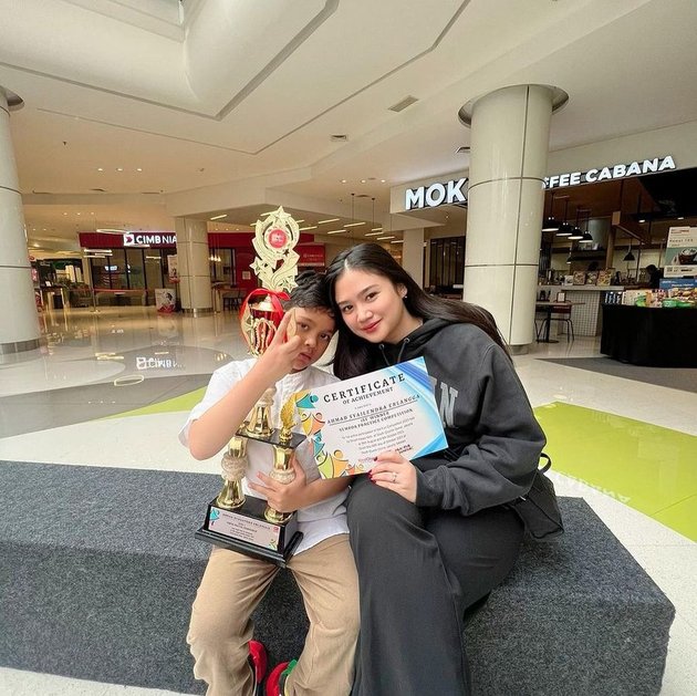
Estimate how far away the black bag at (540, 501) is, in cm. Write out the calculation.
Opposite edges: (542, 452), (557, 534)
Physical size ≈ 20.1 cm
Size in the image = √((557 − 542)² + (534 − 452)²) = 83 px
Focal length ≈ 400 px
Depth = focal length × physical size ÷ size in the image = 400 × 20.1 ÷ 83 = 96.9 cm
